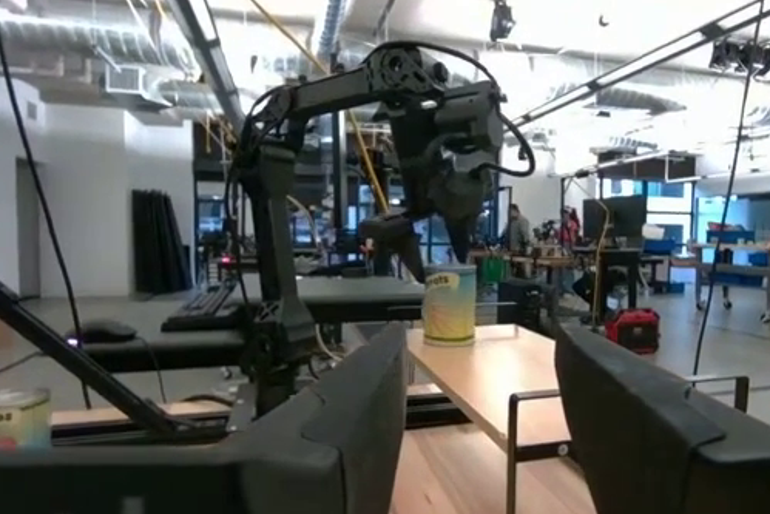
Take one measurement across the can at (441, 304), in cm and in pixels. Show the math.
Real size ≈ 6.5 cm
Edges: (423, 304), (474, 304)
Size in pixels = 474 − 423 = 51 px
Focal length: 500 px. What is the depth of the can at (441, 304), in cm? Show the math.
Depth = focal length × real size ÷ size in pixels = 500 × 6.5 ÷ 51 = 63.7 cm
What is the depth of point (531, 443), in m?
0.332
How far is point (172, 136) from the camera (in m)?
4.985
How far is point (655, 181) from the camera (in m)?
5.241
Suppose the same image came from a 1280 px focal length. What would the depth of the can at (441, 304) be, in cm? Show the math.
Depth = focal length × real size ÷ size in pixels = 1280 × 6.5 ÷ 51 = 163.1 cm
